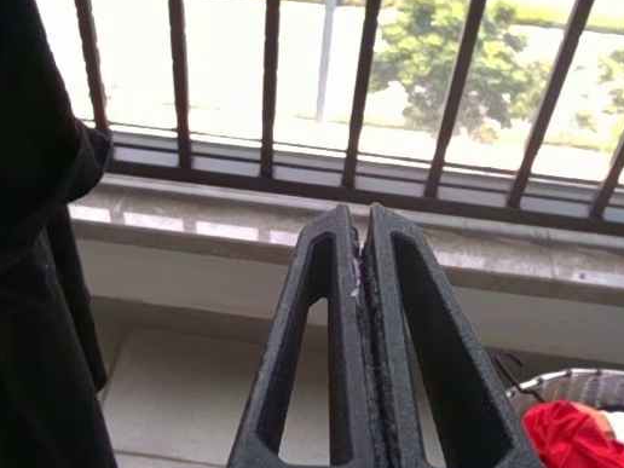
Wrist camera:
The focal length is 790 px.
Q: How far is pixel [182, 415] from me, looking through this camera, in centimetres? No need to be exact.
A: Close to 132 cm.
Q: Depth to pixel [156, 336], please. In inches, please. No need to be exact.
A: Somewhere near 56 in.
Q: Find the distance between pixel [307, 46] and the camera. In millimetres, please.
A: 1104 mm or so.
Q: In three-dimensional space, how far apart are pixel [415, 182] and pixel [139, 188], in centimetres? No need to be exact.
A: Looks like 44 cm.
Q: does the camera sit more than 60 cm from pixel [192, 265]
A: Yes
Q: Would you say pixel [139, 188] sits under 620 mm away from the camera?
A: No
